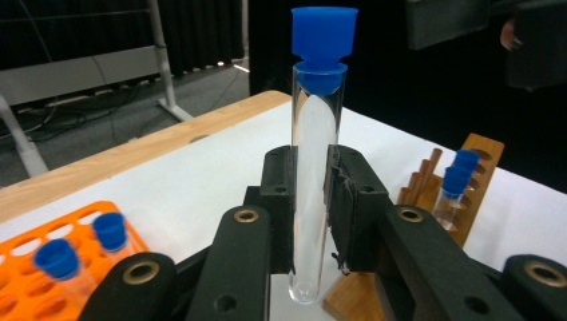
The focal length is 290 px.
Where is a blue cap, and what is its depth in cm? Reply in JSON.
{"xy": [55, 258], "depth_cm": 14.4}
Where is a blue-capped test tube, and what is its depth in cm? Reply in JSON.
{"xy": [324, 23], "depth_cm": 6.1}
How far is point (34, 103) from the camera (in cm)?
165.9
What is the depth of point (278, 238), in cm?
8.3
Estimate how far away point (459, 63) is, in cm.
81.3
